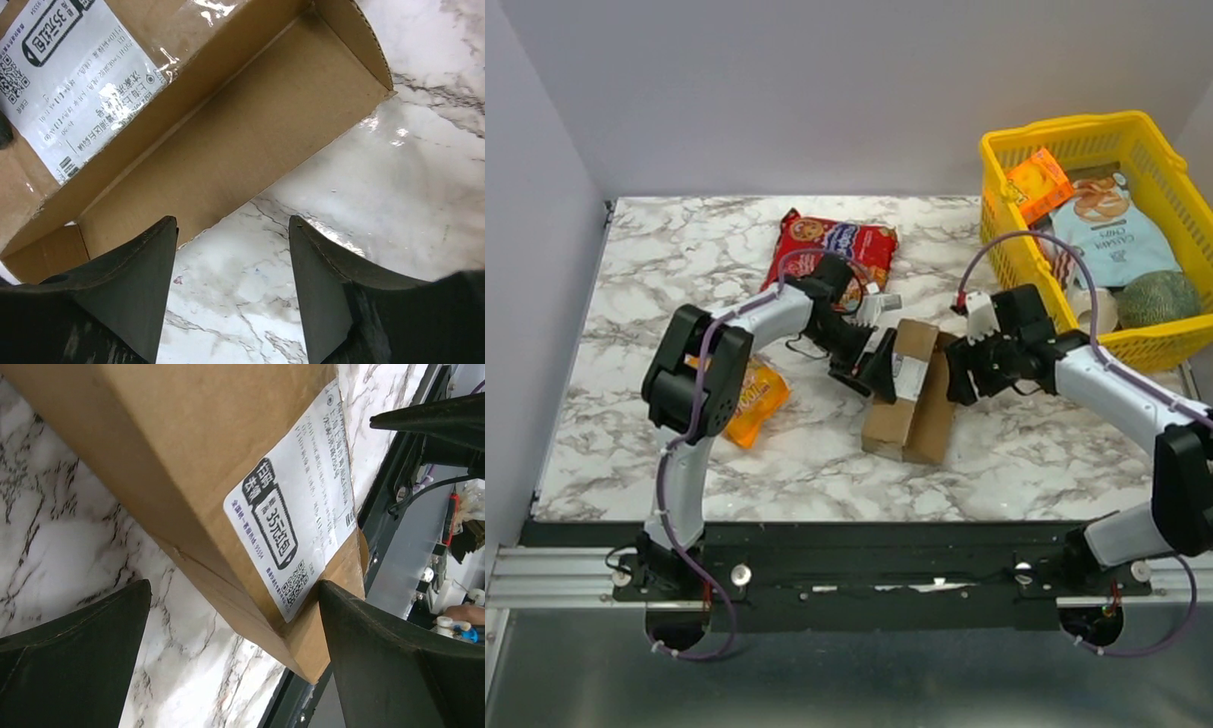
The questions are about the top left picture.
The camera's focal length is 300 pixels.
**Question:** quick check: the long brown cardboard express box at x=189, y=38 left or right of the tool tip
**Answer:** My answer: left.

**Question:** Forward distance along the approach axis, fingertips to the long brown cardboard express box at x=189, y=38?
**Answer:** About 1.4 inches along the axis.

